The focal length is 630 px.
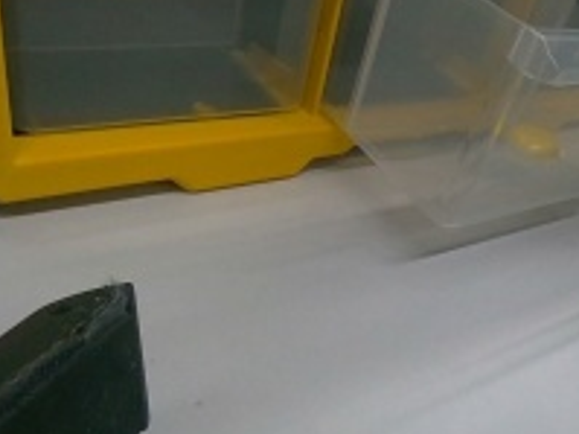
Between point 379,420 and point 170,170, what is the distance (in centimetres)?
12.5

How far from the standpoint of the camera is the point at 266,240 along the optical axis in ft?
0.818

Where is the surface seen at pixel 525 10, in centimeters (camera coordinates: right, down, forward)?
(10.8, -9.5, 28.2)

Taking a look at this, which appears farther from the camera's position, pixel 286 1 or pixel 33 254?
pixel 286 1

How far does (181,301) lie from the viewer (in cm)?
21.6

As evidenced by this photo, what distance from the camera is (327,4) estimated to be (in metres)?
0.256

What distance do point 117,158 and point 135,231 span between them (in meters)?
0.026

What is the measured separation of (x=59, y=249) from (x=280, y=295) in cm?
7.5

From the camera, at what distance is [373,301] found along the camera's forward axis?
0.230m

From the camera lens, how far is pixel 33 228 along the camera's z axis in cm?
23.3

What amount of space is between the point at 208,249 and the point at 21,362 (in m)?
0.171

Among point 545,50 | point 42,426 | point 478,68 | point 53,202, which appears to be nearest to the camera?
point 42,426

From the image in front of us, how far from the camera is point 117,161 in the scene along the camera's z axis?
0.240m

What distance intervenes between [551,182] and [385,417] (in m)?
0.135

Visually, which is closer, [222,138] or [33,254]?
[33,254]

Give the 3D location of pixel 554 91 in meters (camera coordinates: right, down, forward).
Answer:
(0.093, -0.044, 0.213)

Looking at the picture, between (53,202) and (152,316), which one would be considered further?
(53,202)

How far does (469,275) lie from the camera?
253 mm

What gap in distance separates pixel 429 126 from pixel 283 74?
68 millimetres

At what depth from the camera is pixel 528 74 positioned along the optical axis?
19.0cm

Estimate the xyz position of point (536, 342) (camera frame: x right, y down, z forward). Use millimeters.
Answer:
(94, 47, 226)

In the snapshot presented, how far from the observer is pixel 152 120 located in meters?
0.252

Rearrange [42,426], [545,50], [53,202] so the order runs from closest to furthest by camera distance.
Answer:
[42,426] → [545,50] → [53,202]
